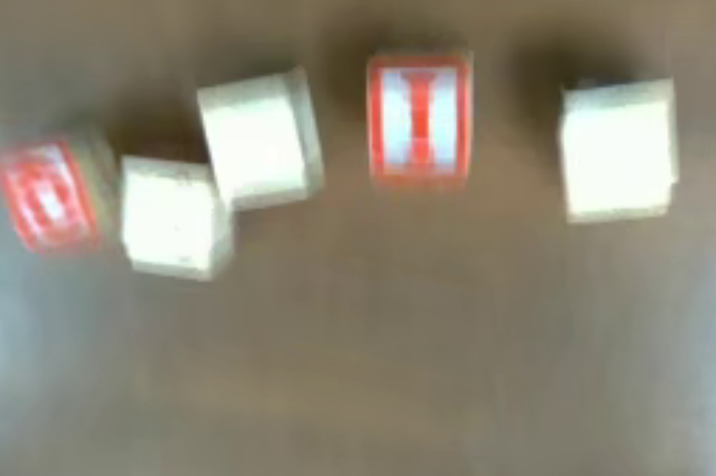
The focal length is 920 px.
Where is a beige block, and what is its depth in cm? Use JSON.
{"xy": [621, 150], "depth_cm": 28.4}
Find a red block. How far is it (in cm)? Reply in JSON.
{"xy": [54, 190], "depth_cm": 33.1}
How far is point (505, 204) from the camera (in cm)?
32.6
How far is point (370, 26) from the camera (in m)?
0.322
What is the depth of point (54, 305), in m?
0.375
